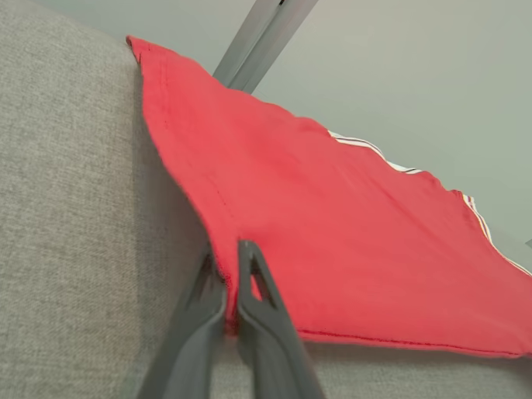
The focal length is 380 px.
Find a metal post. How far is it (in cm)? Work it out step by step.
Location: (272, 20)
Opposite edges: (254, 3), (294, 33)
Span in the image = sqrt((294 - 254)^2 + (33 - 3)^2) = 50 px
Physical span ≈ 7.3 cm
Distance from the camera = focal length * physical span / span in the image = 380 * 7.3 / 50 = 55.5 cm
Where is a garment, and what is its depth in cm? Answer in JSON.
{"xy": [343, 260], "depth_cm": 20.0}
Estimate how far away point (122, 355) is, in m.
0.120
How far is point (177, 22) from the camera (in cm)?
52.9
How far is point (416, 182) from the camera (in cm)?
32.1
